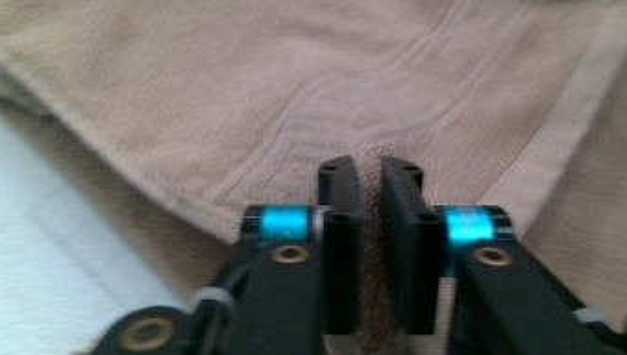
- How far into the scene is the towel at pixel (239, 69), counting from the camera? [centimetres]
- 19.1 cm
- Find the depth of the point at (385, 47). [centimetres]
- 20.3 cm
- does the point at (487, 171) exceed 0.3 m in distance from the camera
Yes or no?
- no
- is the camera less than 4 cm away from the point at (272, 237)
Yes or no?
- no
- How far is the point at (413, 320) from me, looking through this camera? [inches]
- 3.2 in
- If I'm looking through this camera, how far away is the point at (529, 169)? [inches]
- 6.4 in
